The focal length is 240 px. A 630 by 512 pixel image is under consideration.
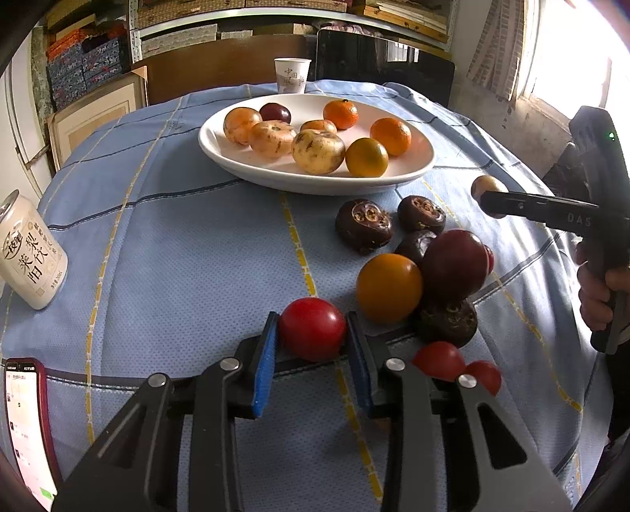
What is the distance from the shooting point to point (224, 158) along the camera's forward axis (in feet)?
0.540

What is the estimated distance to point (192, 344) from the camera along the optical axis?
118mm

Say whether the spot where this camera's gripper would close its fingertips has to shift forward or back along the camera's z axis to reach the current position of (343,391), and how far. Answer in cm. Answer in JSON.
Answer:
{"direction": "back", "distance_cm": 2.0}

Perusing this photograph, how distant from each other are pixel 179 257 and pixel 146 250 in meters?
0.034

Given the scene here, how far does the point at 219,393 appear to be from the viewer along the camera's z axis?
63 millimetres

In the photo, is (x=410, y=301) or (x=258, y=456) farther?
(x=410, y=301)

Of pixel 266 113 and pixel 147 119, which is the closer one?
pixel 266 113

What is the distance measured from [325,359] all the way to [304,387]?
20 mm

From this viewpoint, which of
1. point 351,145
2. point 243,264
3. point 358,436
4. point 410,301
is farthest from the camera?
point 351,145

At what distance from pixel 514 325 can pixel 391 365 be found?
0.469 ft

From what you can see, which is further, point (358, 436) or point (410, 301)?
point (410, 301)

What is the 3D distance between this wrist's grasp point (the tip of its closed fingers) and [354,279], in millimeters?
43

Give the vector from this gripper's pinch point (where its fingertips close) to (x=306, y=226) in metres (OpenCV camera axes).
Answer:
(-0.003, -0.059, 0.048)

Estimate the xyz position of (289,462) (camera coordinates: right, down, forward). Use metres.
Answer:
(-0.010, 0.096, 0.085)

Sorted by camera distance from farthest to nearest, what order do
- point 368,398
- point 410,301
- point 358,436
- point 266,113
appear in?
point 266,113
point 410,301
point 358,436
point 368,398

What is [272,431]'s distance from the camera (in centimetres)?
9.5

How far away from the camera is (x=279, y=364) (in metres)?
0.117

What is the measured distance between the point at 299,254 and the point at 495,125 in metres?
1.688

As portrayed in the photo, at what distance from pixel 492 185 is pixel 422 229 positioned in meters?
0.088

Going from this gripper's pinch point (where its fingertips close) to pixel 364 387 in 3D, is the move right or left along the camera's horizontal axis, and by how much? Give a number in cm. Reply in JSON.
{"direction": "right", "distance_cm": 1.8}

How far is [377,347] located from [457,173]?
11.33 inches

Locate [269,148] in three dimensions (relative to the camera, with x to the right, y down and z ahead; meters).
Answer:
(-0.038, -0.100, 0.200)

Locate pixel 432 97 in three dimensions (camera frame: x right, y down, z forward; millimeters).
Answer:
(790, -1057, 1169)

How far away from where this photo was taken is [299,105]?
1.008 ft

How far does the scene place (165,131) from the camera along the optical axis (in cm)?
29.3

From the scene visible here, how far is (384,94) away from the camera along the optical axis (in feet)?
1.656

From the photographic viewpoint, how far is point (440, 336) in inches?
4.57
